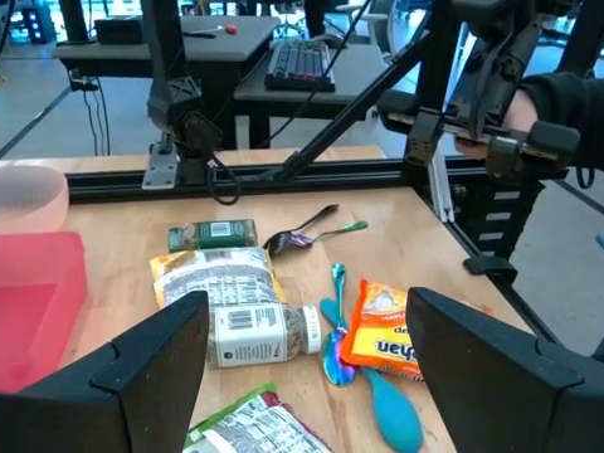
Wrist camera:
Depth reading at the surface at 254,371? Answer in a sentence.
The camera is 37.9 centimetres from the surface at 254,371.

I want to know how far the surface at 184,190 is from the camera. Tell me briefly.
Looks like 62.7 centimetres.

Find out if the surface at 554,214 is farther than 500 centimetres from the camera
No

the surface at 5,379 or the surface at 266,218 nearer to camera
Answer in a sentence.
The nearer one is the surface at 5,379.

